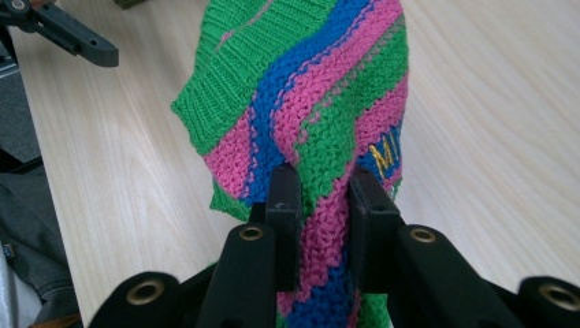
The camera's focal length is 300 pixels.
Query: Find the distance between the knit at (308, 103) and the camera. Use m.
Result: 0.092 metres.
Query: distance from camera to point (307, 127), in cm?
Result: 9.0 centimetres.
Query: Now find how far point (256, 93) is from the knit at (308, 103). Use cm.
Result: 2.3 centimetres.
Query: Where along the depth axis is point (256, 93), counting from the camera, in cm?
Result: 10.5 centimetres.
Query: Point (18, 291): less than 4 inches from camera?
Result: No.
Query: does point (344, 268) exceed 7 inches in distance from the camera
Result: No.
